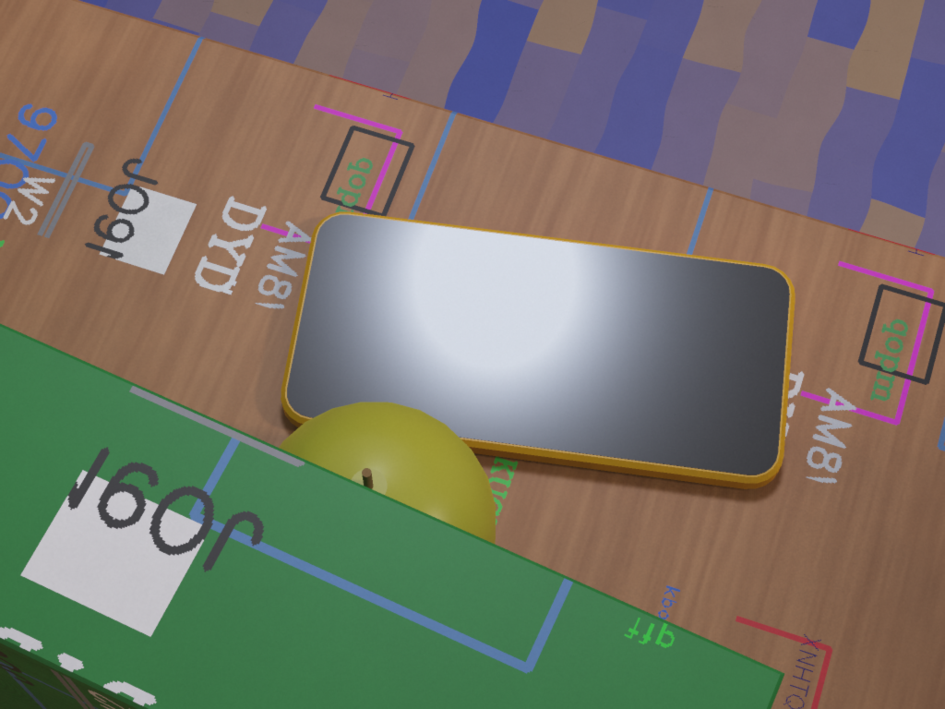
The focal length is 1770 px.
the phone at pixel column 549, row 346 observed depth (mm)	542
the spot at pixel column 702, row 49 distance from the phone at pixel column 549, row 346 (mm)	1159
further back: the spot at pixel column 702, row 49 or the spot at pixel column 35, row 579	spot at pixel column 702, row 49
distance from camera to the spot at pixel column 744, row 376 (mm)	538
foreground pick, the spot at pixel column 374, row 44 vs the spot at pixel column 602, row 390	spot at pixel column 602, row 390
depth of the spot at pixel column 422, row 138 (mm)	581
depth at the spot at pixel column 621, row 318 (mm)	545
